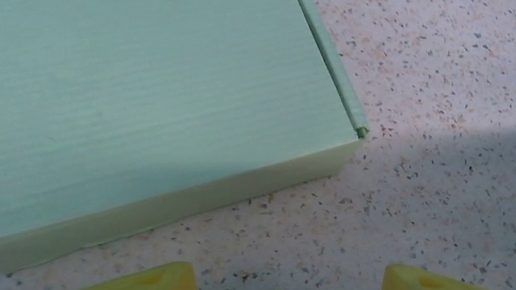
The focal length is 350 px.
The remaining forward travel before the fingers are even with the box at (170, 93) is 5.6cm.
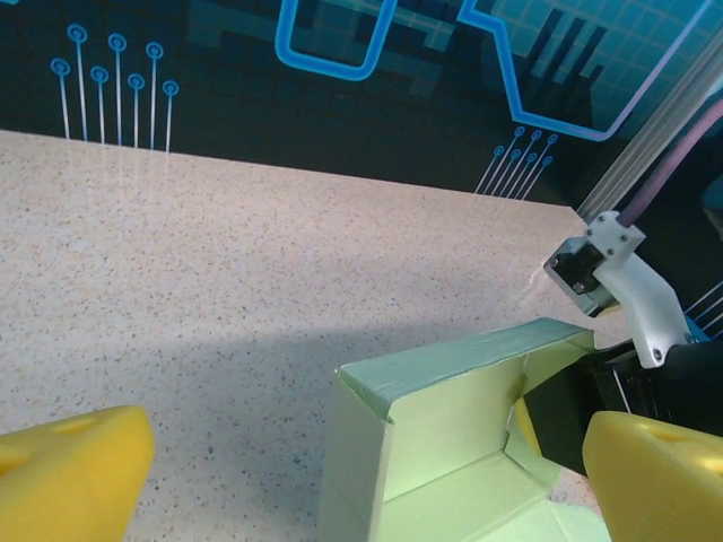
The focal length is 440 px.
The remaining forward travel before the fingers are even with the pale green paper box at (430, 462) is 11.7cm.
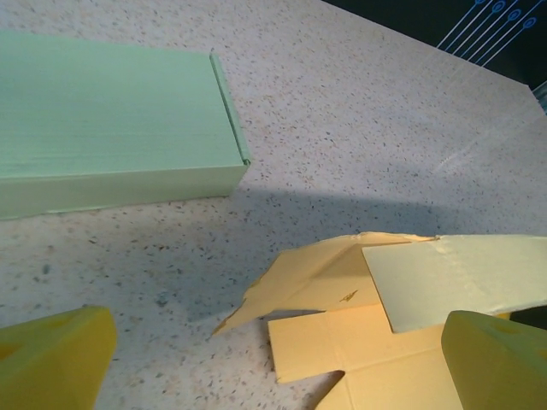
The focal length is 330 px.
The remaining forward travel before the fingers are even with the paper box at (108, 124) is 12.2cm.
